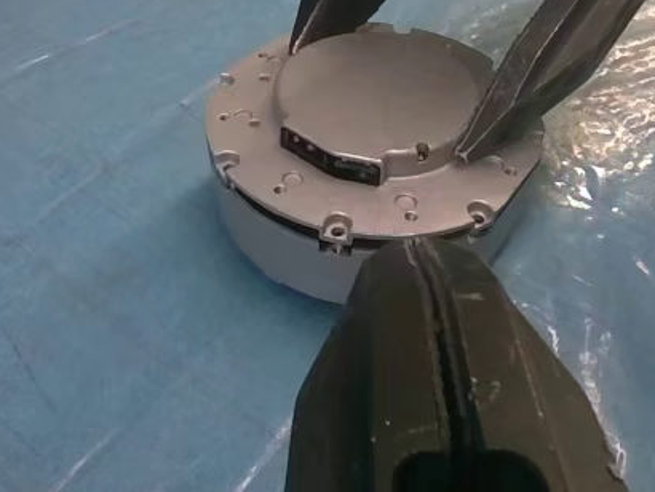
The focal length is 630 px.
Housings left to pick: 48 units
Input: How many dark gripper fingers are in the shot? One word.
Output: Three
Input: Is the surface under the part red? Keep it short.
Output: No, it's blue
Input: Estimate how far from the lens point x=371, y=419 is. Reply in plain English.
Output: About 6.2 cm.
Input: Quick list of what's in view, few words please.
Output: Round metal housing, dark gripper fingers, blue surface
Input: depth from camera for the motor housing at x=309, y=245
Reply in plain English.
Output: 15.5 cm or so.
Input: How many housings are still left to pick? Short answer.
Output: 48 units
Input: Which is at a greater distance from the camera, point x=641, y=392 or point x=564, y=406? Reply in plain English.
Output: Point x=641, y=392 is further away.
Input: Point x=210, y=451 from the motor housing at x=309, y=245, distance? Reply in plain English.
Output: Looks like 5.5 cm.
